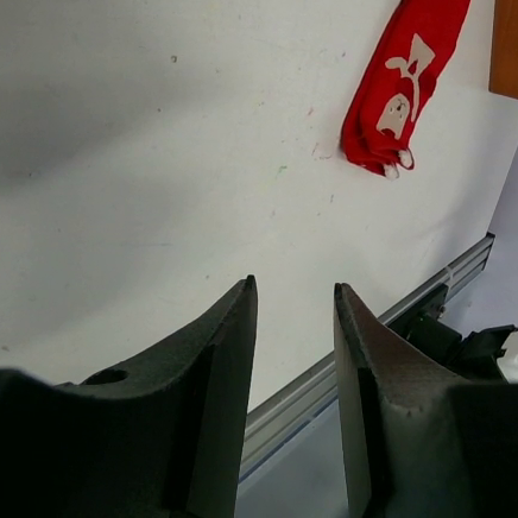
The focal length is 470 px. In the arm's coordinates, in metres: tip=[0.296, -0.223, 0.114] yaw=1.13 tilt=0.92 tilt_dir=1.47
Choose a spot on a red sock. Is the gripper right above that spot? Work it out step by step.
Red sock: at (416, 45)
Going straight down, the gripper lands at: (116, 188)
Error right in the image ≈ 0.229 m
Error up in the image ≈ 0.023 m
Image right, in the arm's axes = (cos(yaw), sin(yaw)) = (cos(1.13), sin(1.13)) = (0.427, 0.904)
Image up, in the arm's axes = (-sin(yaw), cos(yaw)) = (-0.904, 0.427)
Move = error right * image right + error up * image up = 0.229 * (0.427, 0.904) + 0.023 * (-0.904, 0.427) = (0.077, 0.217) m
Target = tip + move = (0.296, -0.223) + (0.077, 0.217) = (0.373, -0.006) m
Distance to move = sqrt(0.077^2 + 0.217^2) = 0.230 m
Lined up (within 0.02 m)? 0.230 >= 0.02, so no
